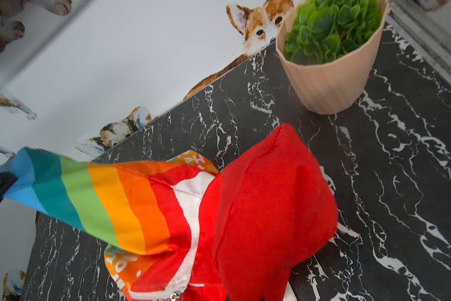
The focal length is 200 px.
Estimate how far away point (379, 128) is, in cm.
30.6
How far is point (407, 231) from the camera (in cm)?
25.1
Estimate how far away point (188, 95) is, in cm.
58.0
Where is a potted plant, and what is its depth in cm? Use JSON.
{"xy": [330, 31], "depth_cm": 25.2}
